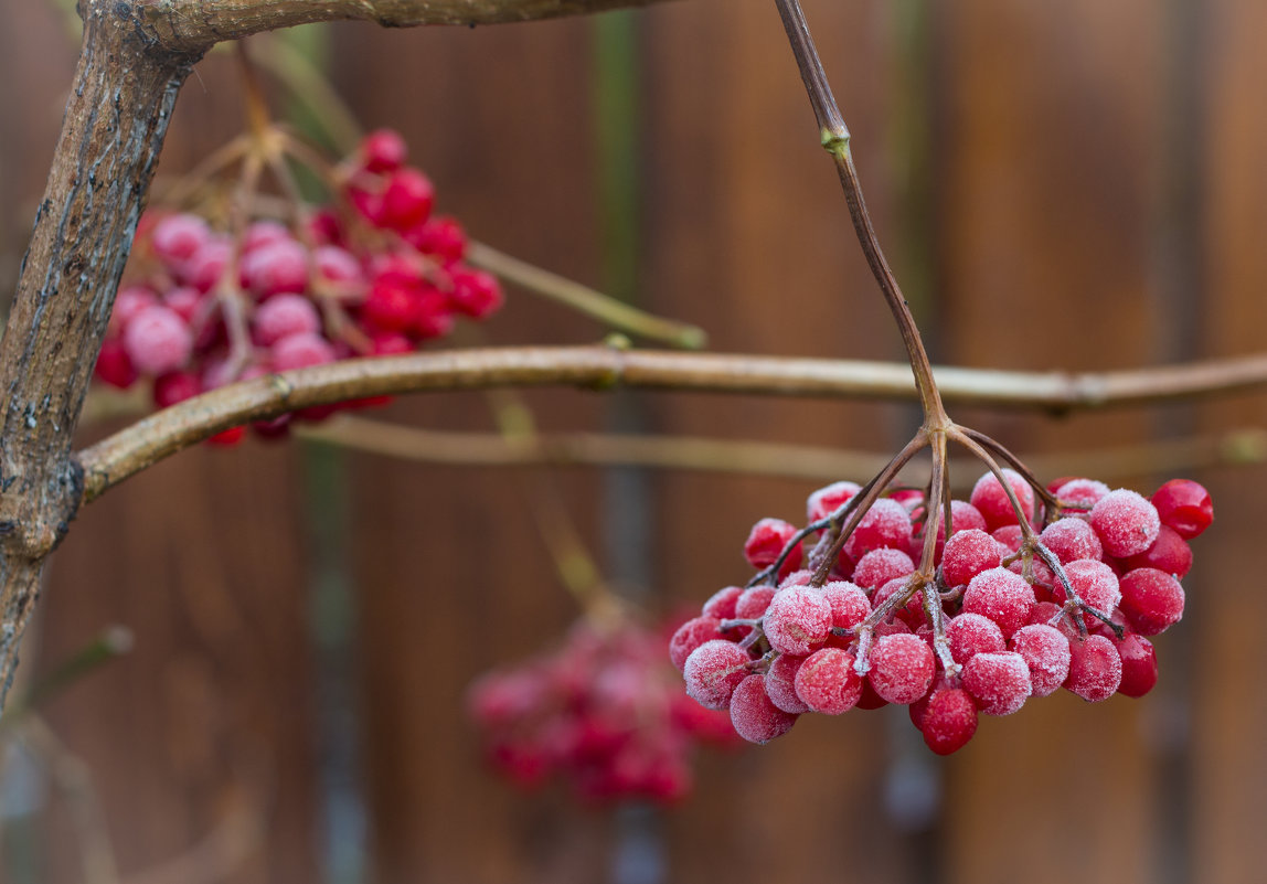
Operator: Camera-to-hanging berry bunch at (290, 274) range in centimeters? A rough figure will do.
Robot: 28 cm
Operator: From the camera, how far is the berry cluster at (966, 615) in centimeters? A rough figure will do.
Robot: 20 cm
Operator: Does pixel (785, 700) sit beyond the 10 cm mark from the camera?
Robot: Yes
Operator: What's the distance from my viewpoint to pixel (820, 615) in centimeters? A rough figure will do.
Robot: 20 cm
Operator: What's the distance to pixel (124, 61) from the camera position in centimeters? A rough figure will do.
Robot: 20 cm
Operator: What's the length of the vector from the berry cluster at (966, 615) to pixel (820, 615) in centimeters? A rough figure will do.
Robot: 2 cm
